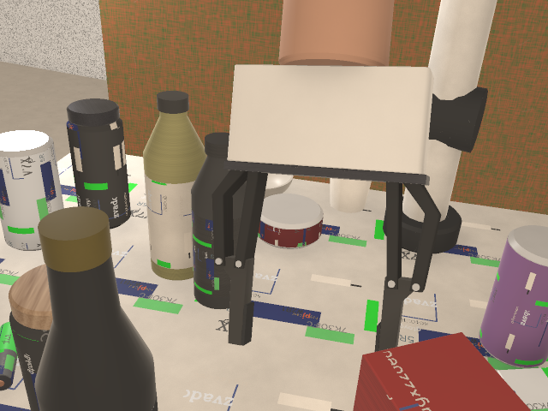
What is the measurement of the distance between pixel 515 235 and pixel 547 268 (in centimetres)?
4.2

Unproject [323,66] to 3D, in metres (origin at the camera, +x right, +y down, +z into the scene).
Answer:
(0.031, -0.087, 0.343)

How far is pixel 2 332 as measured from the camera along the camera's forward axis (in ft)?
1.626

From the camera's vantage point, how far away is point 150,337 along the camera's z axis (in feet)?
1.708

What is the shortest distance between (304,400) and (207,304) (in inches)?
5.88

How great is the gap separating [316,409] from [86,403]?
0.231m

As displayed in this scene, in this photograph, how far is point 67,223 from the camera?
0.836ft

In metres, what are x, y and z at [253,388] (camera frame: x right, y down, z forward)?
(-0.017, 0.157, 0.471)

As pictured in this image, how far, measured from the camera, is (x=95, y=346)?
271 millimetres

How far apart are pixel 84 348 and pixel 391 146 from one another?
201mm

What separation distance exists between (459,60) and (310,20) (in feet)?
0.985

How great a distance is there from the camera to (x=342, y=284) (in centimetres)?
60.4

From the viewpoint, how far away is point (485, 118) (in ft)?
2.809

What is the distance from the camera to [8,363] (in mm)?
466

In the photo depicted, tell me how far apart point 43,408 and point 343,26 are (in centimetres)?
26.4

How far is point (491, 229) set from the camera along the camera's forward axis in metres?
0.723

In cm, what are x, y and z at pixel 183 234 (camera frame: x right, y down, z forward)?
(-9.3, 3.0, 57.2)

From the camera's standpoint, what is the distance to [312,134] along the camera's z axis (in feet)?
1.133
